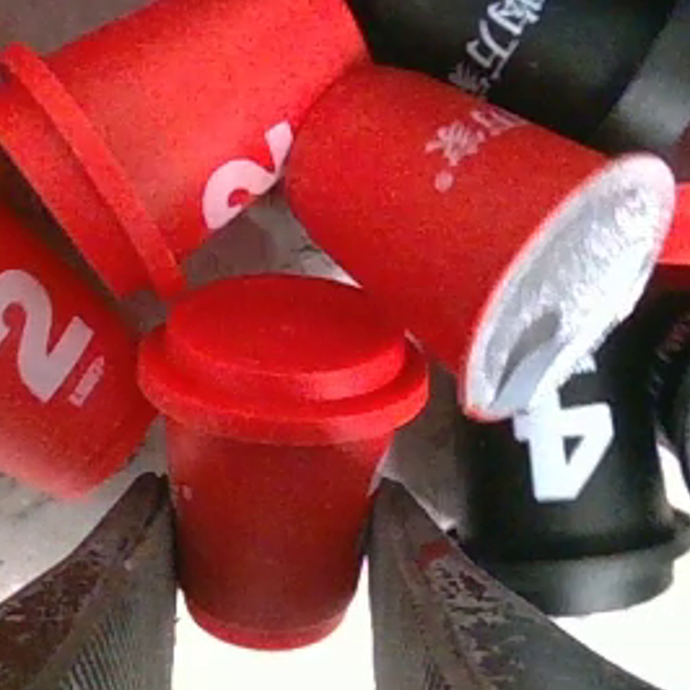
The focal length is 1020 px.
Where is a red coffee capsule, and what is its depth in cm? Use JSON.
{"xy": [281, 380], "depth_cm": 11.4}
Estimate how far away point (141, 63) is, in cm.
11.9
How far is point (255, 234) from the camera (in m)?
0.151
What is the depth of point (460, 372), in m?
0.108
